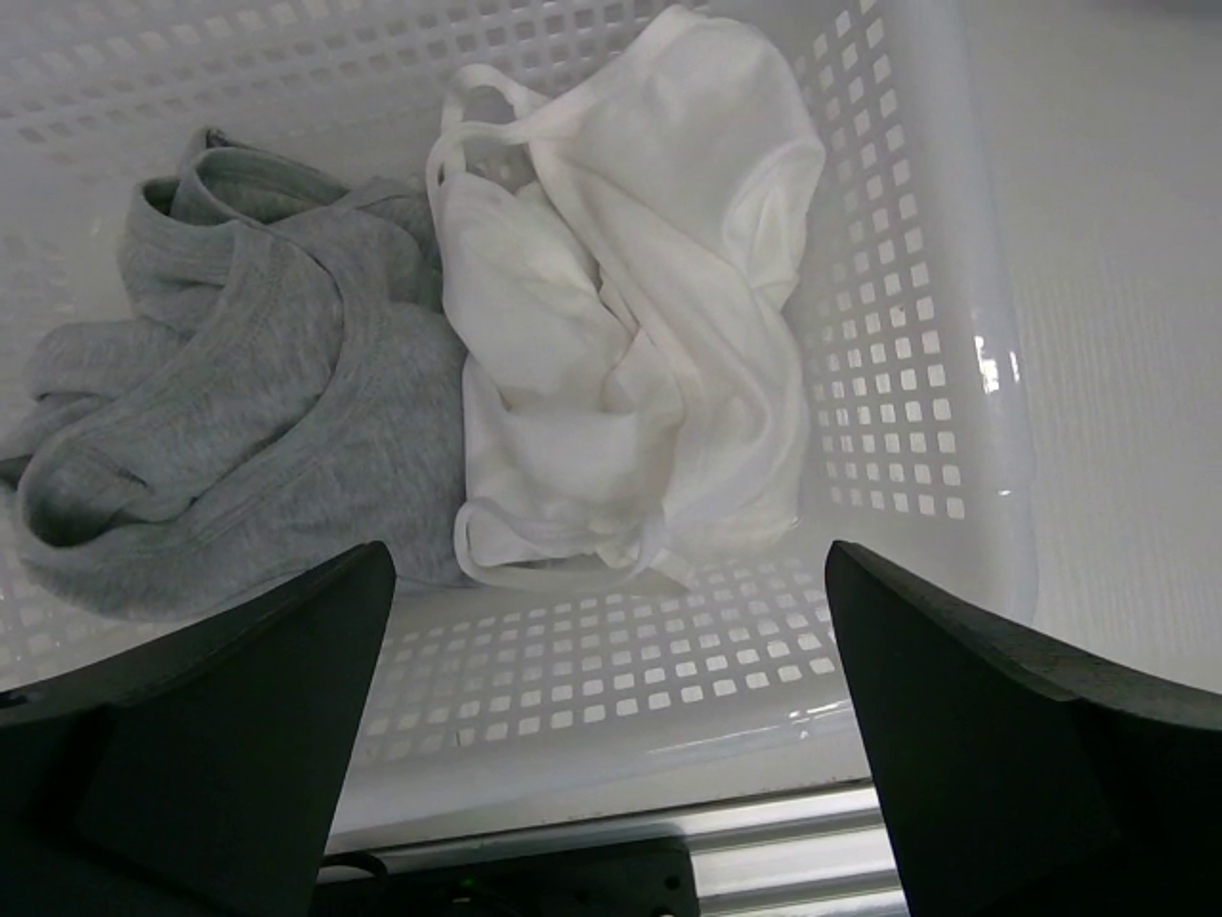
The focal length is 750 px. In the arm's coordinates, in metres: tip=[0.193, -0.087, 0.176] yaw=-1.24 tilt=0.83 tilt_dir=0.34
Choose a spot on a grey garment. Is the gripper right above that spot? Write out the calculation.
Grey garment: pixel (230, 421)
Going straight down, the gripper lands at: (617, 506)
Error right in the picture ≈ -0.117 m
Error up in the picture ≈ 0.028 m
Picture right, in the arm's axes = (cos(yaw), sin(yaw)) = (cos(-1.24), sin(-1.24)) = (0.325, -0.946)
Picture up, in the arm's axes = (-sin(yaw), cos(yaw)) = (0.946, 0.325)
Move = error right × picture right + error up × picture up = -0.117 × (0.325, -0.946) + 0.028 × (0.946, 0.325) = (-0.012, 0.120) m
Goal = tip + move = (0.193, -0.087) + (-0.012, 0.120) = (0.181, 0.033) m
Length of the move = √((-0.012)² + 0.120²) = 0.121 m
Lined up (within 0.02 m)? 0.121 ≥ 0.02, so no
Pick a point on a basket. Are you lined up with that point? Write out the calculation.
Basket: pixel (898, 344)
Going straight down, the gripper lands at: (617, 506)
Error right in the picture ≈ 0.092 m
Error up in the picture ≈ 0.052 m
Picture right, in the arm's axes = (cos(yaw), sin(yaw)) = (cos(-1.24), sin(-1.24)) = (0.325, -0.946)
Picture up, in the arm's axes = (-sin(yaw), cos(yaw)) = (0.946, 0.325)
Move = error right × picture right + error up × picture up = 0.092 × (0.325, -0.946) + 0.052 × (0.946, 0.325) = (0.079, -0.070) m
Goal = tip + move = (0.193, -0.087) + (0.079, -0.070) = (0.272, -0.157) m
Length of the move = √(0.079² + (-0.070)²) = 0.106 m
Lined up (within 0.02 m)? 0.106 ≥ 0.02, so no
